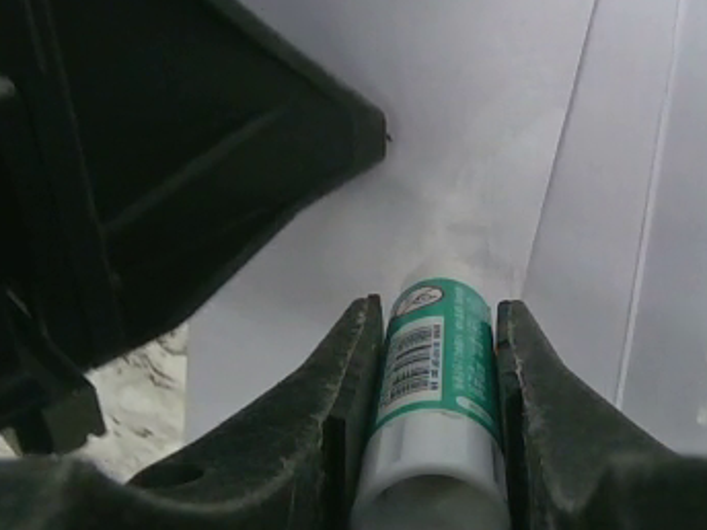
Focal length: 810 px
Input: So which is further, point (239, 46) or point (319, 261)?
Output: Of the two, point (239, 46) and point (319, 261), the farther is point (319, 261).
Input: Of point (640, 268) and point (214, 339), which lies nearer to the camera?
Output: For point (640, 268) versus point (214, 339), closer to the camera is point (640, 268).
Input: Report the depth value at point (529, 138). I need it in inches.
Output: The image puts point (529, 138) at a depth of 7.2 inches.
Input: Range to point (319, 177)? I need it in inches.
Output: Point (319, 177) sits 6.7 inches from the camera.
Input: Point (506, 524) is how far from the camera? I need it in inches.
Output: From the viewpoint of this photo, point (506, 524) is 3.7 inches away.
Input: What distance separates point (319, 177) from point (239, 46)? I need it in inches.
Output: The distance separating point (319, 177) and point (239, 46) is roughly 1.5 inches.
